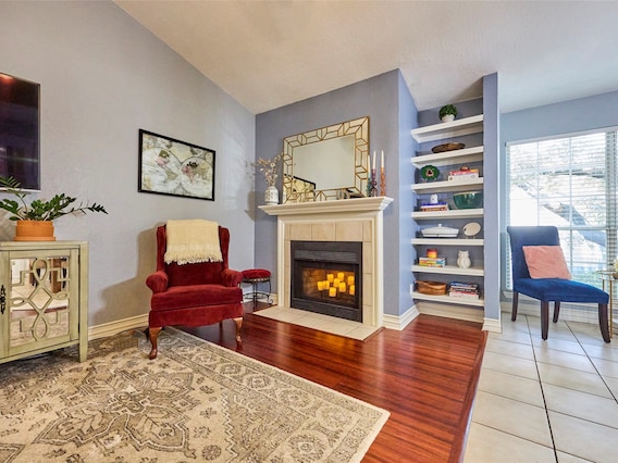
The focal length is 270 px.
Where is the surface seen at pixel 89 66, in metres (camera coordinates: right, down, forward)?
(-1.94, -1.47, 2.45)

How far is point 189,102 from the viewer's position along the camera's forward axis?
3.18 metres

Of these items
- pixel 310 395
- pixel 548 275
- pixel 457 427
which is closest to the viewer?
pixel 457 427

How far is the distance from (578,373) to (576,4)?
2610 mm

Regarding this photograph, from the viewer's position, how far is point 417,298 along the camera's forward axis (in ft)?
9.98

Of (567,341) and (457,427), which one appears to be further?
(567,341)

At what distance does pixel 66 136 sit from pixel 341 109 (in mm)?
2623

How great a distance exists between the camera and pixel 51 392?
1.59 meters

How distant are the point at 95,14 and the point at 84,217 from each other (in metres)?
1.84

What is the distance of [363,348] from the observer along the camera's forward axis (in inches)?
86.9

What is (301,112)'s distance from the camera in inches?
137

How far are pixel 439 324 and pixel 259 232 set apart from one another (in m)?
2.52

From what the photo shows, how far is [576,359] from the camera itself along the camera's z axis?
1.98 m

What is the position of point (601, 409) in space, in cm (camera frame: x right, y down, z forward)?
(157, 96, 141)

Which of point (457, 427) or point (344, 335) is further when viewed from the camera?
point (344, 335)

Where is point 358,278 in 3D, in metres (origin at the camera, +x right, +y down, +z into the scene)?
(0.54, 0.51, 2.88)

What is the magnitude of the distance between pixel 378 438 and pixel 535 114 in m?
3.86

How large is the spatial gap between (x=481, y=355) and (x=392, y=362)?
2.41 feet

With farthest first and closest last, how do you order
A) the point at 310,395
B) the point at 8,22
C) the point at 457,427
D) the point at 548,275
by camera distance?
the point at 548,275 > the point at 8,22 > the point at 310,395 > the point at 457,427

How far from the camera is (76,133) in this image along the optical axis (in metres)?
2.37

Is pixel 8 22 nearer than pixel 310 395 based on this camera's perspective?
No

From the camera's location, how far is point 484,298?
2.68 m

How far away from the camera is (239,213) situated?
12.2 ft
